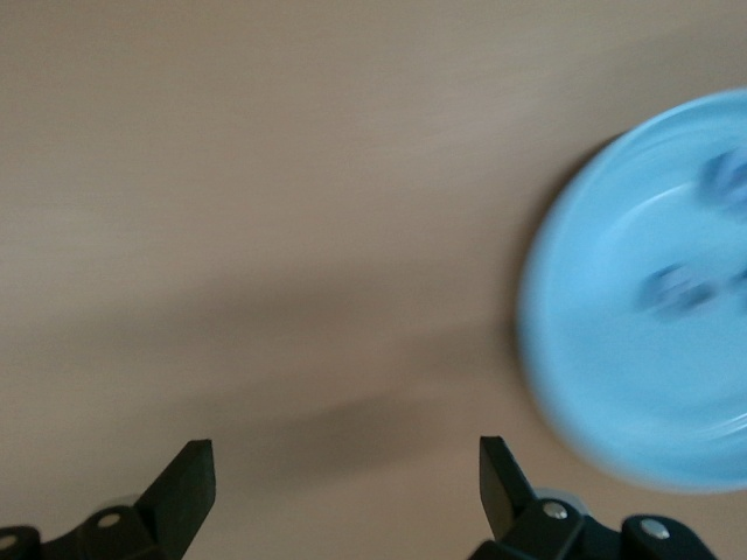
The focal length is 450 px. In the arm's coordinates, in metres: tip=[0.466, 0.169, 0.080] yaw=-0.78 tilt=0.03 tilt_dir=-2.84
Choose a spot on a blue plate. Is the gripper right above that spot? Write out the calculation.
Blue plate: at (634, 302)
Spot straight below the gripper: (357, 368)
Gap right in the picture ≈ 0.149 m
Gap up in the picture ≈ 0.035 m
Picture right, in the arm's axes = (cos(yaw), sin(yaw)) = (cos(-0.78), sin(-0.78)) = (0.711, -0.703)
Picture up, in the arm's axes = (-sin(yaw), cos(yaw)) = (0.703, 0.711)
Move = gap right × picture right + gap up × picture up = 0.149 × (0.711, -0.703) + 0.035 × (0.703, 0.711) = (0.131, -0.080) m
Goal = tip + move = (0.466, 0.169) + (0.131, -0.080) = (0.597, 0.089) m
Length of the move = √(0.131² + (-0.080)²) = 0.153 m
Lined up (within 0.02 m)? 0.153 ≥ 0.02, so no
